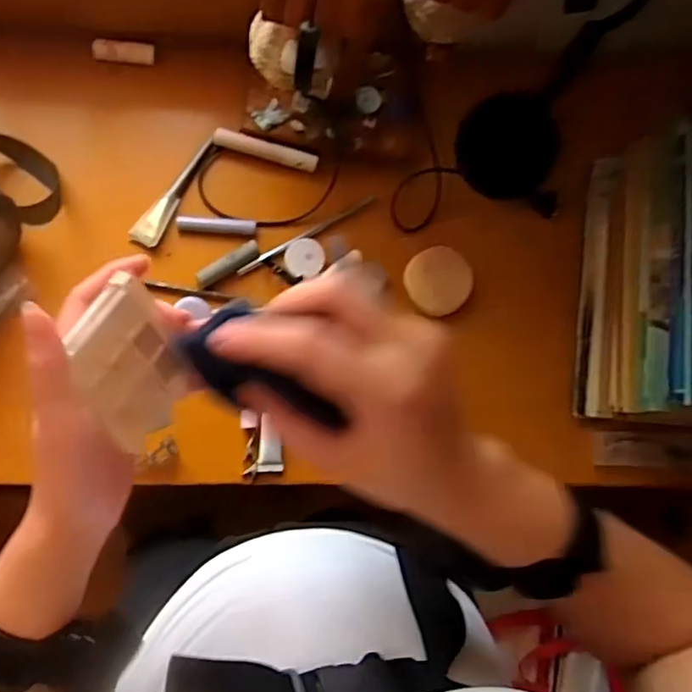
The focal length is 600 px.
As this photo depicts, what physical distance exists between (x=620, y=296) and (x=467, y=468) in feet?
1.65

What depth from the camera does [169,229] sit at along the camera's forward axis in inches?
27.46

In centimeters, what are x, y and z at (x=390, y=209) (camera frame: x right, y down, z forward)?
(3.9, -13.9, 74.0)

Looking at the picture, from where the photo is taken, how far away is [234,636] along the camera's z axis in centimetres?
35.3

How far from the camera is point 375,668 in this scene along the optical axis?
34.2 centimetres

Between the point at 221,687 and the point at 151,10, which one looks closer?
the point at 221,687

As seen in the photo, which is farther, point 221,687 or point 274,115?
point 274,115

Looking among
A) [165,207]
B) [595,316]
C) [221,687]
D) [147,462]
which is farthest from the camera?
[595,316]

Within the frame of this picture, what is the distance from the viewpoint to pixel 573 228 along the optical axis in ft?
2.54

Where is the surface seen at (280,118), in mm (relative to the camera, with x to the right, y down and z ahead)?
(-80, -231, 713)

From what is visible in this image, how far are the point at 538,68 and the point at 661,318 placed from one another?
0.27m

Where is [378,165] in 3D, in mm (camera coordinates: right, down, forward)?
(25, -184, 733)

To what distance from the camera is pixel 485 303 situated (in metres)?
0.74

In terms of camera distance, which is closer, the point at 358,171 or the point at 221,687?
the point at 221,687

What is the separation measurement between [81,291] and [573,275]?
591 millimetres

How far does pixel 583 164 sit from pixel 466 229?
147mm

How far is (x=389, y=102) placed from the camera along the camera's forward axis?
0.73m

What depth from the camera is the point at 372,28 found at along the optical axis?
2.052ft

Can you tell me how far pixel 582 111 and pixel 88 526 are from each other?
69.0 cm

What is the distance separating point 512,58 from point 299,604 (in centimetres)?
55.9

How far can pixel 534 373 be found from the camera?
71.5 centimetres

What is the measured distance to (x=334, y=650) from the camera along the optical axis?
34.7cm

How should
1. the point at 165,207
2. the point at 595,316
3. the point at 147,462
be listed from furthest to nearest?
the point at 595,316, the point at 165,207, the point at 147,462
